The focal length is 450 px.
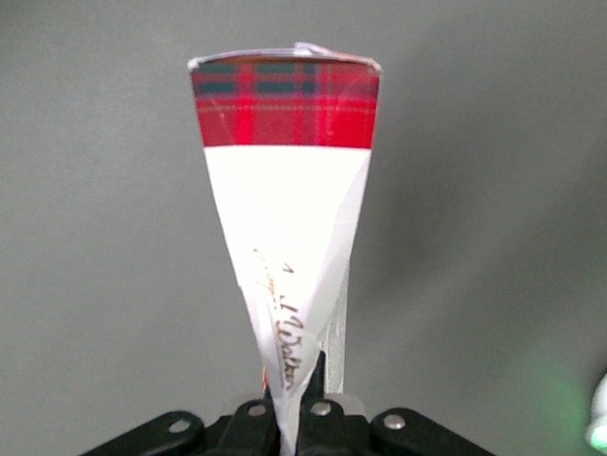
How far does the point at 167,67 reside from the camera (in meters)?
0.423

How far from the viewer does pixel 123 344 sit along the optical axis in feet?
1.610

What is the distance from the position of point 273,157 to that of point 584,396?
63.7cm

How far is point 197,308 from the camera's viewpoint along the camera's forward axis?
487 millimetres

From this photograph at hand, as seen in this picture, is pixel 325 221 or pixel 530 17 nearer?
pixel 325 221

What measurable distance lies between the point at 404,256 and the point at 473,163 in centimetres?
12.4

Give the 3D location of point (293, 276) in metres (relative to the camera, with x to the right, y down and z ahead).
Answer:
(-0.002, 0.012, 0.113)

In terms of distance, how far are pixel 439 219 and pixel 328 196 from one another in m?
0.398

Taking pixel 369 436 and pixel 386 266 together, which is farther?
pixel 386 266

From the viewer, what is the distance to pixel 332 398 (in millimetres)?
136

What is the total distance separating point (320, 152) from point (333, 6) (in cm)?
36.2

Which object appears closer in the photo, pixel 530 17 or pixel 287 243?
pixel 287 243

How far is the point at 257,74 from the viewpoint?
0.367 feet

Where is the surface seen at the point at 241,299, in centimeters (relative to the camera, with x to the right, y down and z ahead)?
(-6.7, 7.7, 48.9)

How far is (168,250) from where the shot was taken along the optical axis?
0.468 m

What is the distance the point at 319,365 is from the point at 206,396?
0.418 meters

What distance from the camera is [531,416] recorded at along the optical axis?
56.6cm

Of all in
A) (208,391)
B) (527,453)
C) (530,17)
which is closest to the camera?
(530,17)

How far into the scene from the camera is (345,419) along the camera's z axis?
11.2cm

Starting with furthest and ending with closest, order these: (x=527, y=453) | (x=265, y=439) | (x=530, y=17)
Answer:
(x=527, y=453), (x=530, y=17), (x=265, y=439)

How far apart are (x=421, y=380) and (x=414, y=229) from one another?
0.628ft

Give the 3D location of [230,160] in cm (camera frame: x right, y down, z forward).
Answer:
(-1.8, -1.7, 11.4)

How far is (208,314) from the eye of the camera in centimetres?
49.0
